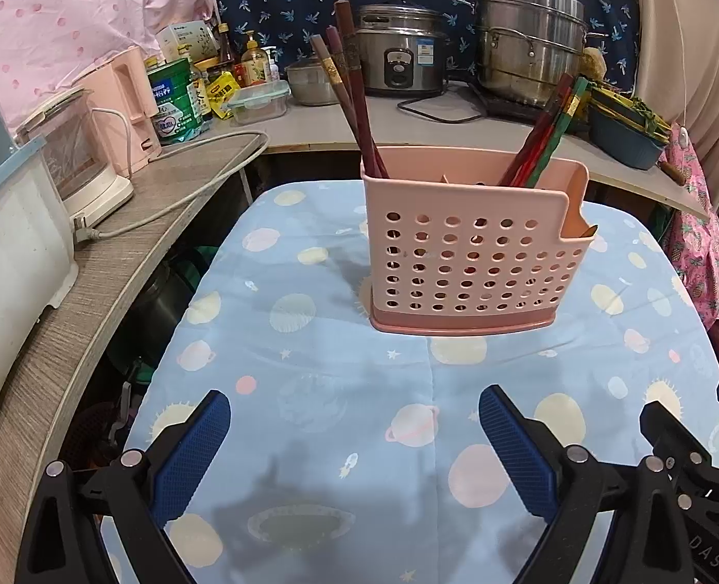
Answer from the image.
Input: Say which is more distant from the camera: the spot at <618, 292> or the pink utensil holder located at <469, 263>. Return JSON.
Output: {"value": "spot at <618, 292>"}
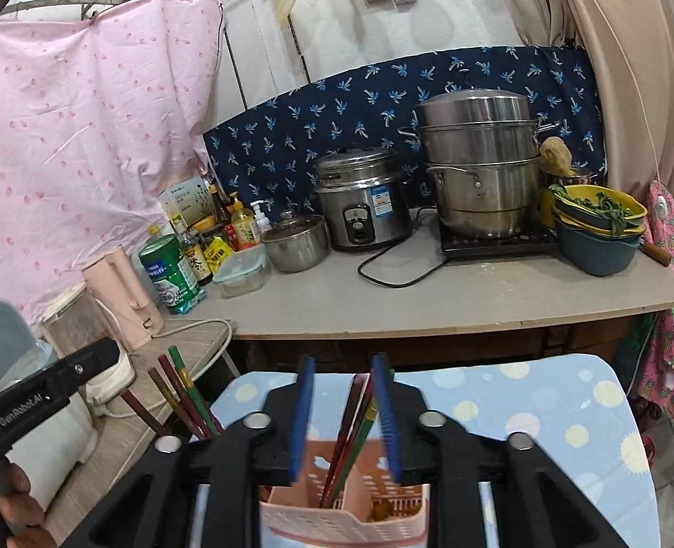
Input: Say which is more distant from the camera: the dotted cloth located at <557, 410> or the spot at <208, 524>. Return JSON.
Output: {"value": "dotted cloth located at <557, 410>"}
